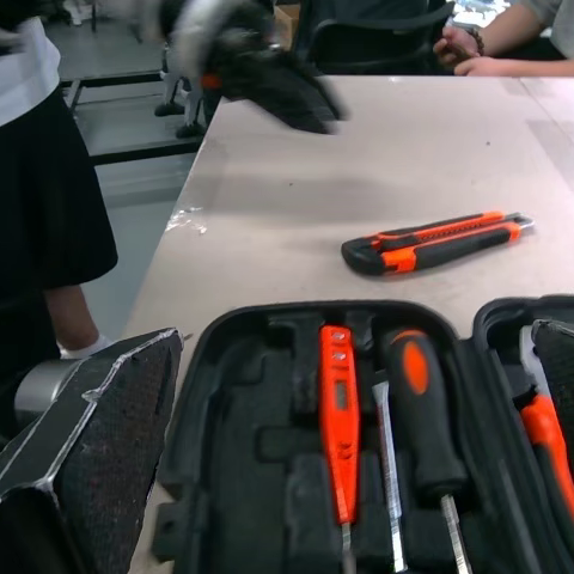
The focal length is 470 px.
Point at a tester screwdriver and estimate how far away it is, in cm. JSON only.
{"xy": [417, 383], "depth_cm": 22.8}
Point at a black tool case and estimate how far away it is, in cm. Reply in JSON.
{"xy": [242, 471], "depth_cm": 21.3}
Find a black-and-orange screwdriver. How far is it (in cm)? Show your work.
Position in the image: (340, 411)
Opposite edges: (325, 450), (359, 448)
Size in the image = sqrt((359 - 325)^2 + (450 - 448)^2) = 34 px
Real size ≈ 1.5 cm
Distance from the camera = focal length * real size / size in the image = 470 * 1.5 / 34 = 20.7 cm
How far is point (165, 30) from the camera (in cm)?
31.5
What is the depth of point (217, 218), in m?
0.39
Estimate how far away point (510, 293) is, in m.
0.30
